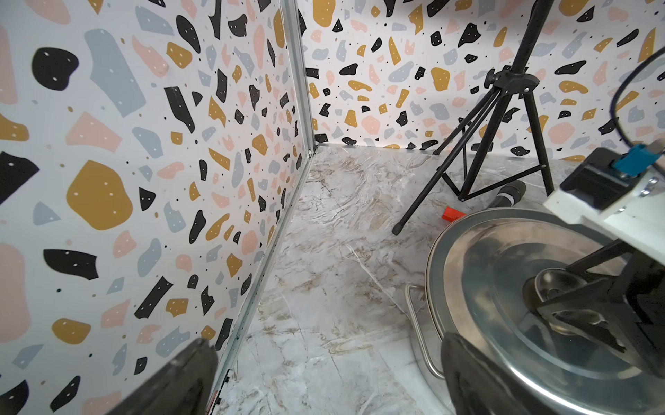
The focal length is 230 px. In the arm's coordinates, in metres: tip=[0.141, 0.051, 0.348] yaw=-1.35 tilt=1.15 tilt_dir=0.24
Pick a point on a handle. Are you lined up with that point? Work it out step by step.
Handle: at (433, 368)
Spot straight below the gripper: (341, 399)
Error right in the picture ≈ 0.096 m
Error up in the picture ≈ 0.015 m
Picture right, in the arm's axes = (cos(yaw), sin(yaw)) = (cos(-1.35), sin(-1.35)) = (0.219, -0.976)
Picture up, in the arm's axes = (-sin(yaw), cos(yaw)) = (0.976, 0.219)
Move = error right × picture right + error up × picture up = 0.096 × (0.219, -0.976) + 0.015 × (0.976, 0.219) = (0.036, -0.090) m
Target = tip + move = (0.141, 0.051) + (0.036, -0.090) = (0.177, -0.039) m
Distance to move = √(0.036² + (-0.090)²) = 0.097 m
Lined up (within 0.02 m)? 0.097 ≥ 0.02, so no
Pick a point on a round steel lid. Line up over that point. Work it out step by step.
Round steel lid: at (499, 245)
Spot straight below the gripper: (341, 399)
Error right in the picture ≈ 0.202 m
Error up in the picture ≈ 0.131 m
Picture right, in the arm's axes = (cos(yaw), sin(yaw)) = (cos(-1.35), sin(-1.35)) = (0.219, -0.976)
Picture up, in the arm's axes = (-sin(yaw), cos(yaw)) = (0.976, 0.219)
Move = error right × picture right + error up × picture up = 0.202 × (0.219, -0.976) + 0.131 × (0.976, 0.219) = (0.172, -0.168) m
Target = tip + move = (0.141, 0.051) + (0.172, -0.168) = (0.313, -0.117) m
Distance to move = √(0.172² + (-0.168)²) = 0.240 m
Lined up before the move (within 0.02 m)? 0.240 ≥ 0.02, so no
